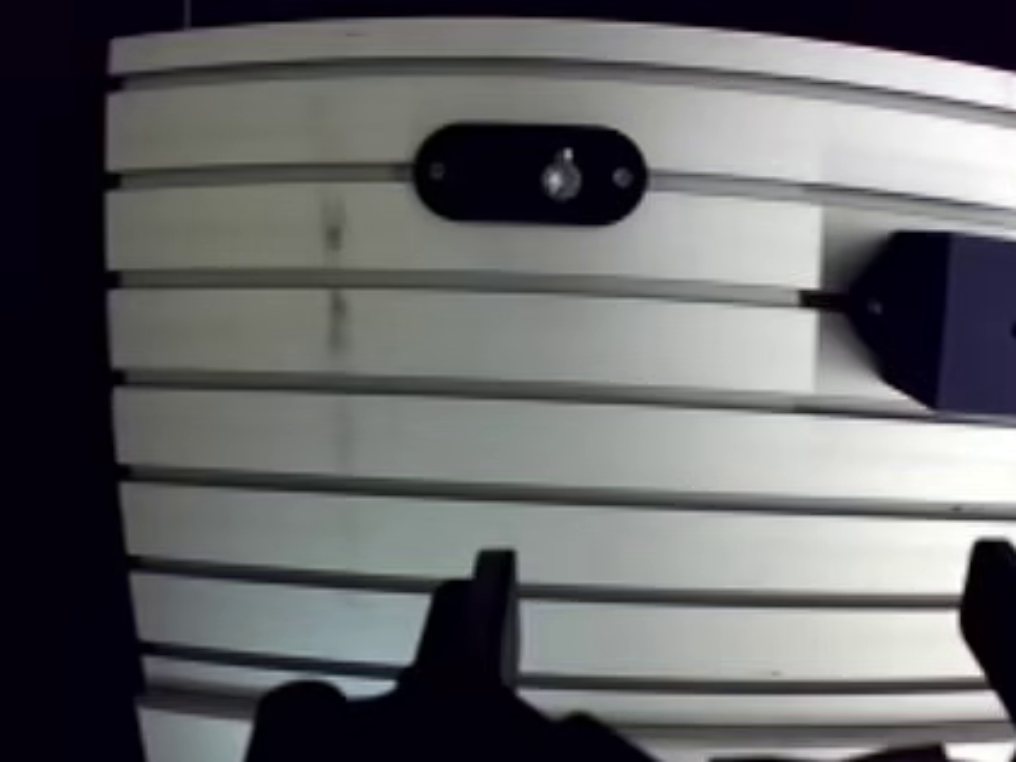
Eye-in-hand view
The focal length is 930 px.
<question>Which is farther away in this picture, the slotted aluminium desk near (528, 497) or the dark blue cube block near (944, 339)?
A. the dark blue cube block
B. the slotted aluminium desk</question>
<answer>B. the slotted aluminium desk</answer>
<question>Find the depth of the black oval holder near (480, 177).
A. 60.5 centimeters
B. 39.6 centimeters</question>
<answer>B. 39.6 centimeters</answer>
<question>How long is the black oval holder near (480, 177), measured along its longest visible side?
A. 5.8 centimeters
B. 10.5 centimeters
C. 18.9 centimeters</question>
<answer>B. 10.5 centimeters</answer>
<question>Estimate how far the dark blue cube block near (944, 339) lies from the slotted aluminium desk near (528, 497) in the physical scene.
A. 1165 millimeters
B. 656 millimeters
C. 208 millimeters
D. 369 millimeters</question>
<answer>C. 208 millimeters</answer>
